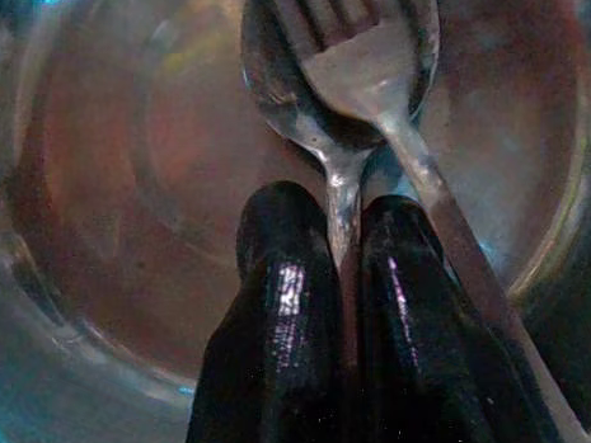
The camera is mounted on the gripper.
Question: I'm checking: the point at <587, 36> further than 0.05 metres from the camera? (Y/N)
Answer: Y

Question: distance from camera to the point at <328, 300>? Answer in a sentence.
Answer: Along the camera's viewing axis, the point at <328, 300> is 0.07 metres out.

Question: If I'm looking through this camera, how far away is the point at <350, 156>? Answer in a sentence.
Answer: Relative to the camera, the point at <350, 156> sits at a depth of 0.10 metres.

Question: Find the depth of the point at <320, 366>. Answer in a sentence.
Answer: Measured from the camera, the point at <320, 366> is 0.06 metres away.

Question: I want the one farther from the camera, the point at <182, 130> or the point at <308, 348>. Answer in a sentence.
Answer: When the point at <182, 130> and the point at <308, 348> are compared by camera distance, the farther is the point at <182, 130>.

Question: If I'm looking through this camera, how far away is the point at <249, 52>? Answer in a sentence.
Answer: The camera sees the point at <249, 52> at a depth of 0.11 metres.

Question: How far is the point at <328, 300> to the point at <587, 36>? Answer in a sentence.
Answer: From the point at <328, 300> to the point at <587, 36> it is 0.09 metres.

Question: Estimate the true distance between the point at <350, 156> and the point at <182, 130>. Answer in a sentence.
Answer: The distance from the point at <350, 156> to the point at <182, 130> is 0.05 metres.

